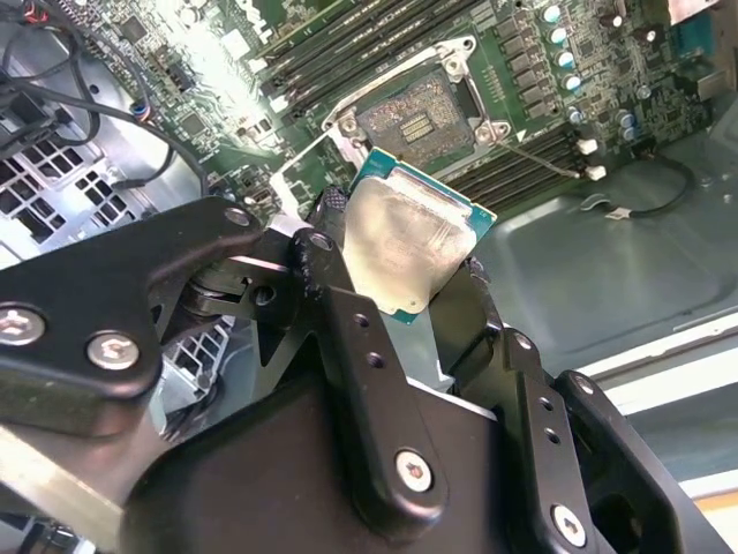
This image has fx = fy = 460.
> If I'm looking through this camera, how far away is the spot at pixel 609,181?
30 centimetres from the camera.
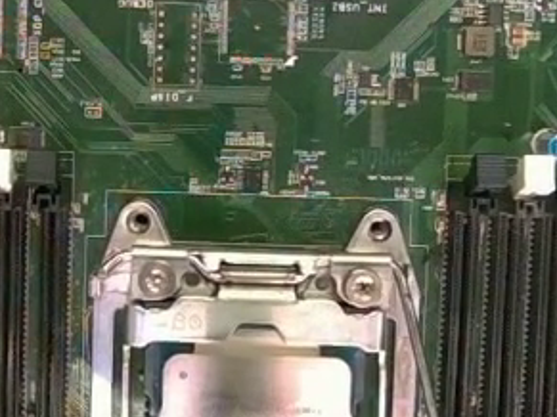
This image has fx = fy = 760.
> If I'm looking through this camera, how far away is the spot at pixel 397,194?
18 centimetres from the camera.
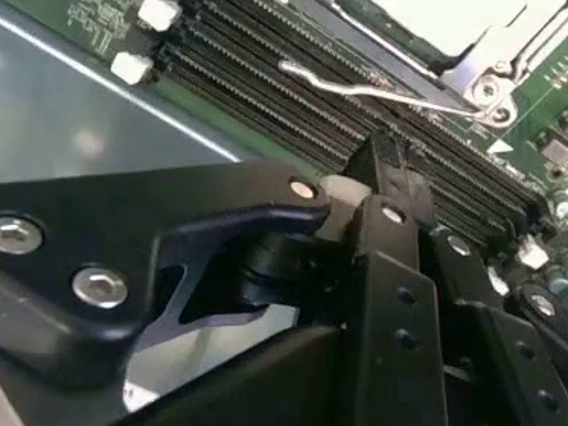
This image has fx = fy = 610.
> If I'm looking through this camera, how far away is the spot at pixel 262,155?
21 centimetres from the camera.
